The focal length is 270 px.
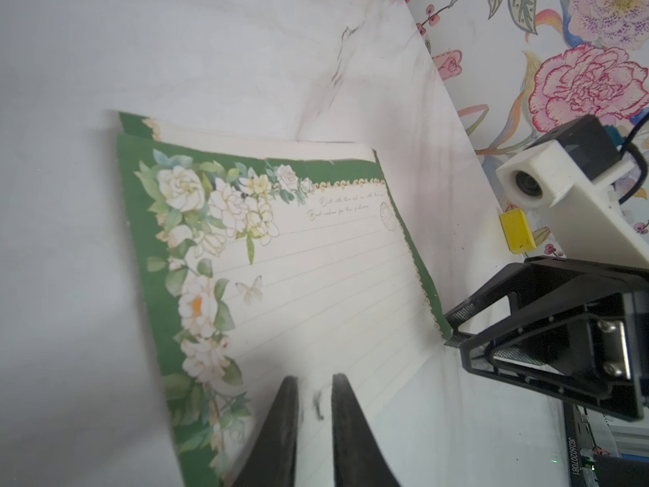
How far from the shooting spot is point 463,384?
204mm

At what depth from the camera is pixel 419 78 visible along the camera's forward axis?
0.37m

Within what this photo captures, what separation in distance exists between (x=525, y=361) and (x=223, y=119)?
20.1 cm

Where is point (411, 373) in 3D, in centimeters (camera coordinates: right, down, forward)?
(5.1, 7.0, 16.2)

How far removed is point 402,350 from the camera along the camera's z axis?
16.1 centimetres

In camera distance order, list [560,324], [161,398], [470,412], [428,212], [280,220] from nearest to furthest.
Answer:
[161,398] → [280,220] → [560,324] → [470,412] → [428,212]

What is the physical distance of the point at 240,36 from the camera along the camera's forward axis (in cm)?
14.2

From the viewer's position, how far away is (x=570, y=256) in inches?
7.33

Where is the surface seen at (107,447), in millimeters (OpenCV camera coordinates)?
(-53, 47, 66)

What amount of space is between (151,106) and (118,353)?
0.259ft

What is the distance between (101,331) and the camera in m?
0.07

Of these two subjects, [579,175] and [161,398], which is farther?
[579,175]

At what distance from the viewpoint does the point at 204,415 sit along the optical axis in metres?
0.08

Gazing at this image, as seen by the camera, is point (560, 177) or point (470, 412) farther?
point (470, 412)

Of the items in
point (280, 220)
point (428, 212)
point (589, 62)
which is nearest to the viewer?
point (280, 220)

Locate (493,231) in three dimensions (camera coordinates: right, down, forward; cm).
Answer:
(24.4, -1.6, 40.1)

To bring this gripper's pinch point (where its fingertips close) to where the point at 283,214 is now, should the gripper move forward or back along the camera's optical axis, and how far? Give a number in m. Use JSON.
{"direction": "forward", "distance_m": 0.026}

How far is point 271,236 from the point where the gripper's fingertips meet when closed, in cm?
5.8

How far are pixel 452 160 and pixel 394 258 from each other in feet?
0.81

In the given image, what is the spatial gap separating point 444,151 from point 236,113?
0.986ft

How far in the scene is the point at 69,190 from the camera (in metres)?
0.07

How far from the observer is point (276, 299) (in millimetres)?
109

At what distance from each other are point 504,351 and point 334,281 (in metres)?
0.11

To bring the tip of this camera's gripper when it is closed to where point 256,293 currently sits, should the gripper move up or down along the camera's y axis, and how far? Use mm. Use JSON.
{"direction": "up", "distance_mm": 31}

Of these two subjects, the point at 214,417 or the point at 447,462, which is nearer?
the point at 214,417

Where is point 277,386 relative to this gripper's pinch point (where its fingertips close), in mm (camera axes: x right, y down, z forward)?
(-15, 0, 4)

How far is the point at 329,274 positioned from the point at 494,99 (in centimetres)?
54.0
